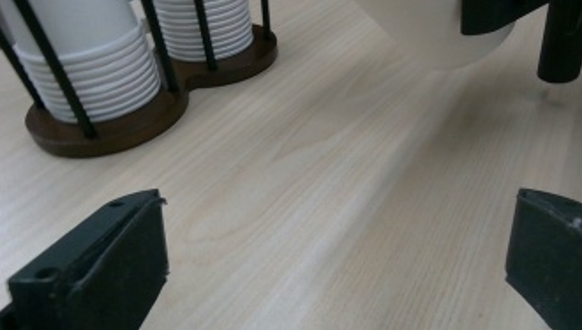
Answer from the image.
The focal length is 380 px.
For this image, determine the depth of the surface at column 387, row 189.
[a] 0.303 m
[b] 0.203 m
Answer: [b] 0.203 m
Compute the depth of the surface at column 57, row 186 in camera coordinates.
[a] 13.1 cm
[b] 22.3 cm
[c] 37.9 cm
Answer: [b] 22.3 cm
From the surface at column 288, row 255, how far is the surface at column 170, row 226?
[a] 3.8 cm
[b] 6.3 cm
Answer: [b] 6.3 cm
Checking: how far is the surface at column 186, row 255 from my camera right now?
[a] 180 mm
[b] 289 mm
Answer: [a] 180 mm
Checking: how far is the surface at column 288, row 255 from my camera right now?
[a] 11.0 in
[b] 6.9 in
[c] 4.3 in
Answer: [b] 6.9 in
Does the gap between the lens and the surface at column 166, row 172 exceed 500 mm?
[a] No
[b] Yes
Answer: [a] No
